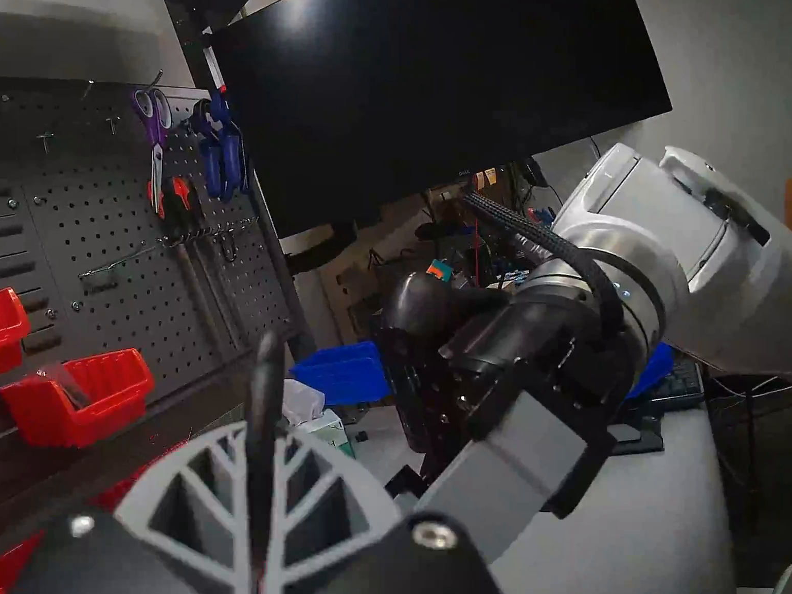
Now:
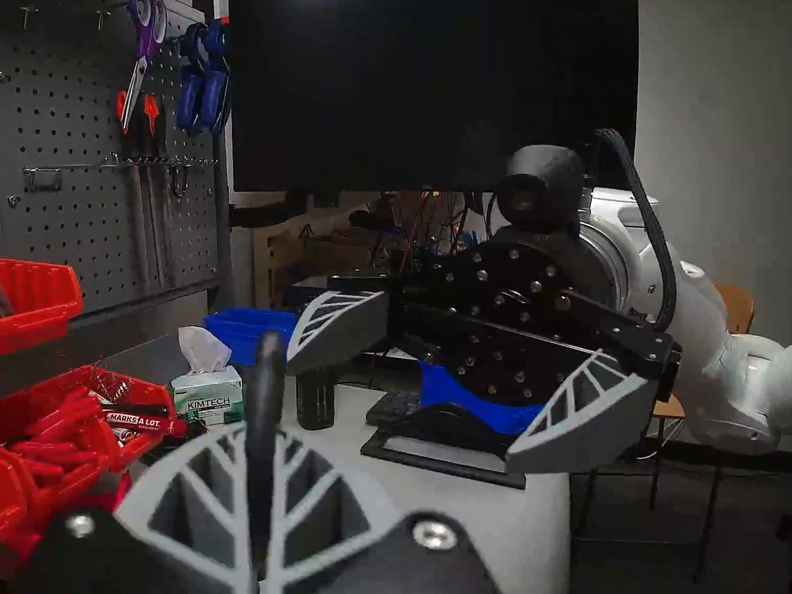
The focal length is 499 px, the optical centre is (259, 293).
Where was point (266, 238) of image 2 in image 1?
[334, 277]
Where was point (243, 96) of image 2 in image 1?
[257, 149]
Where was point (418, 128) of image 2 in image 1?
[435, 120]
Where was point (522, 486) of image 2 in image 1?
[660, 448]
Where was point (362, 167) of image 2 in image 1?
[393, 176]
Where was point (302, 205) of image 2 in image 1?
[351, 233]
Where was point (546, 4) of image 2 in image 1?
out of view
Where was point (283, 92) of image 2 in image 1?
[294, 133]
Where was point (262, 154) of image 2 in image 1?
[294, 195]
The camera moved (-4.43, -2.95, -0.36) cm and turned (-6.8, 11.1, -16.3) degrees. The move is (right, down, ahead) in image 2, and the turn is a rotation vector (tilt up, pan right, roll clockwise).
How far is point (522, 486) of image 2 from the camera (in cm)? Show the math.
Match in image 1: (660, 448)
Lens distortion: too large to triangulate
Depth by eye ≈ 62.3 cm
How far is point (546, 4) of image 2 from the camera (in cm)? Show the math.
Match in image 1: out of view, so can't triangulate
Depth by eye ≈ 65.0 cm
